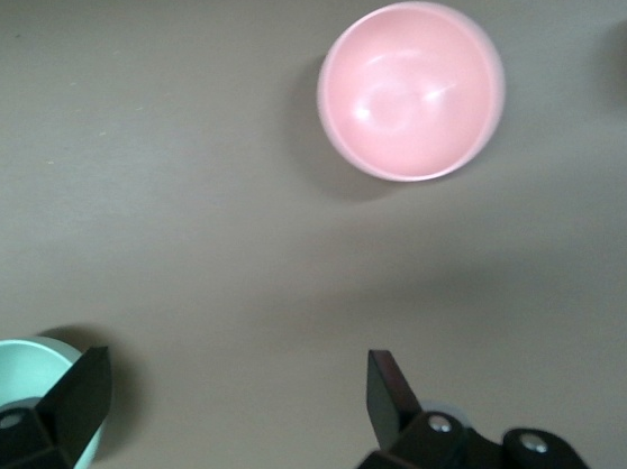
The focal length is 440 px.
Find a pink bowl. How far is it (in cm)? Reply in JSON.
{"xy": [410, 90], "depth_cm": 37.5}
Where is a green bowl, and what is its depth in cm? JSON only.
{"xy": [6, 374], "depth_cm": 39.5}
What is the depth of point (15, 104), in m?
0.41
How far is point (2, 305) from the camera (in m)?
0.42
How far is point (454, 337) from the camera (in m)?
0.39
